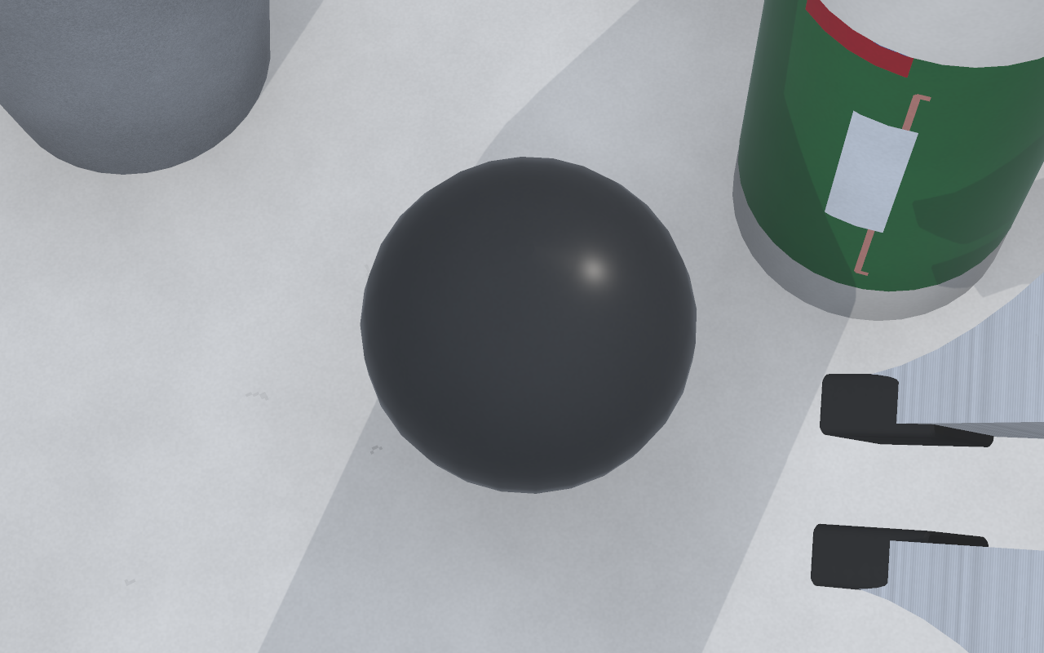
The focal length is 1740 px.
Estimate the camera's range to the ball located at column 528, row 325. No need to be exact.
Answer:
approximately 31 centimetres
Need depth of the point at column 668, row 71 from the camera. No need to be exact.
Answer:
approximately 41 centimetres
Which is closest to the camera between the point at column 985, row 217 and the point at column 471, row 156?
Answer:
the point at column 985, row 217
